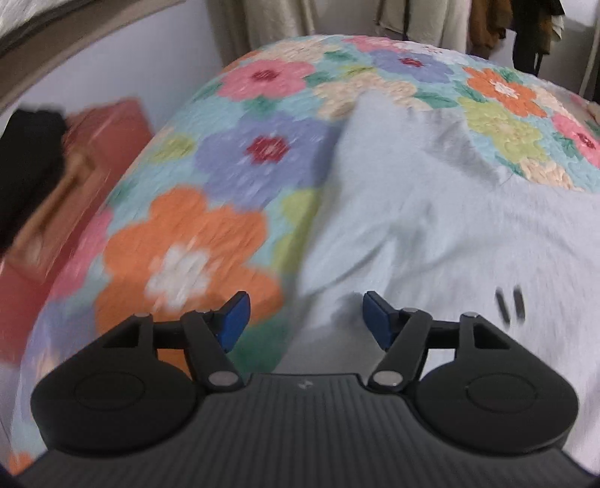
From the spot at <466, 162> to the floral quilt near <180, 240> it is 10.9 inches.
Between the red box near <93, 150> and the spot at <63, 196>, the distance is 2.9 inches.
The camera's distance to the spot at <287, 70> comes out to 14.6 inches.
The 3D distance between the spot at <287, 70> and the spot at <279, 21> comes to 23.8 inches.
